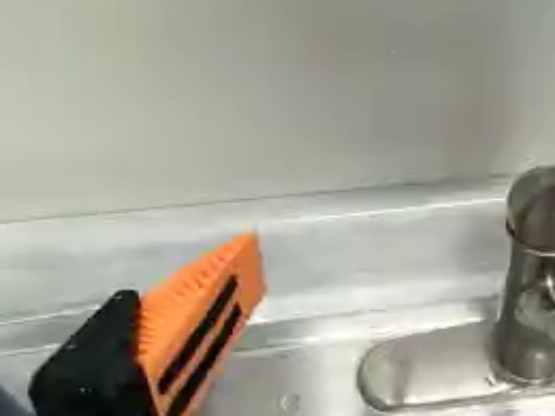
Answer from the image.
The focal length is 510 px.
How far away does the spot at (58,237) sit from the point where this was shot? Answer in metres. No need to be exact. 0.48 metres.
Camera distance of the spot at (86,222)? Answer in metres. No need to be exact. 0.48 metres.
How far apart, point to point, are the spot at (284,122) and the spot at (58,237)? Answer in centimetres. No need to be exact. 20 centimetres.
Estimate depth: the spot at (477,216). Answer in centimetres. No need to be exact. 40 centimetres.
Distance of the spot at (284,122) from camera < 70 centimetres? Yes.
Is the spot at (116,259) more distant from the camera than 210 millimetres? Yes.
